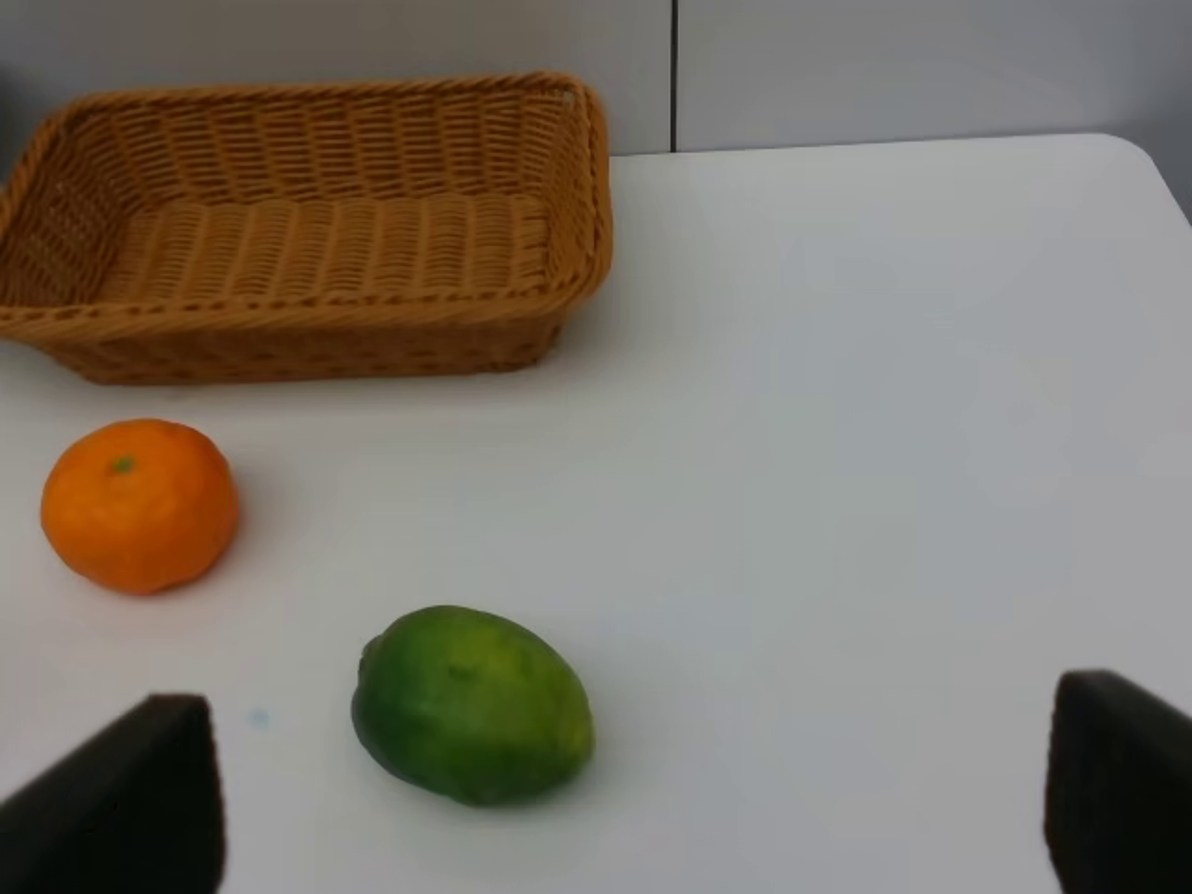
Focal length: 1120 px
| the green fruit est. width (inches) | 3.3 |
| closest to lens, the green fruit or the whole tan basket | green fruit |
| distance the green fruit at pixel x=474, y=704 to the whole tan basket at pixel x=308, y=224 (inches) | 14.4 |
